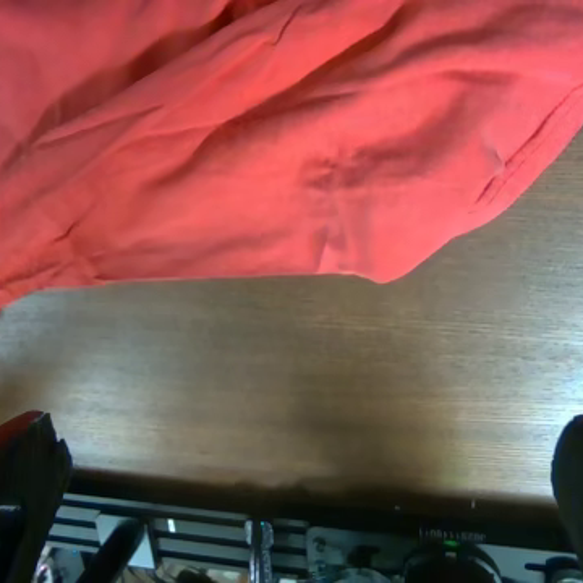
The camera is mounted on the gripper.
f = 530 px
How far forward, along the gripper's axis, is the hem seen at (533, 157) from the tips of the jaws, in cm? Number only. 21.0
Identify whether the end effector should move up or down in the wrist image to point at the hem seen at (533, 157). up
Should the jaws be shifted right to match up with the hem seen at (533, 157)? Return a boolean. true
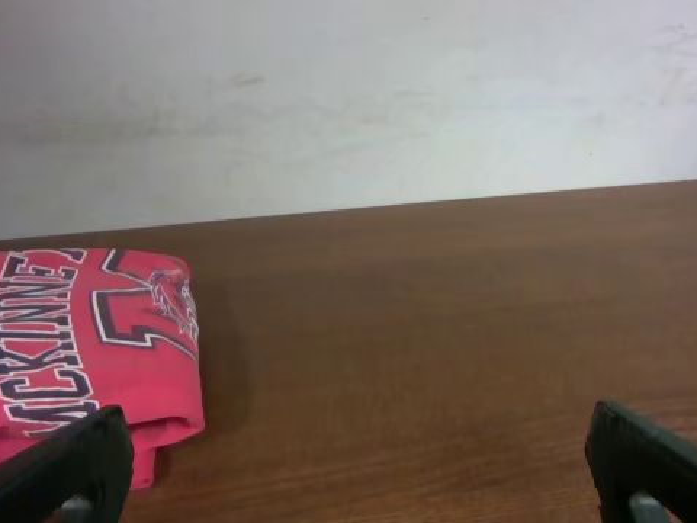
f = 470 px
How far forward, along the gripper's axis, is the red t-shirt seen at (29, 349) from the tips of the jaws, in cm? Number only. 15.0
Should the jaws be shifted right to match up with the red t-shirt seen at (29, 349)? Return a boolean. false
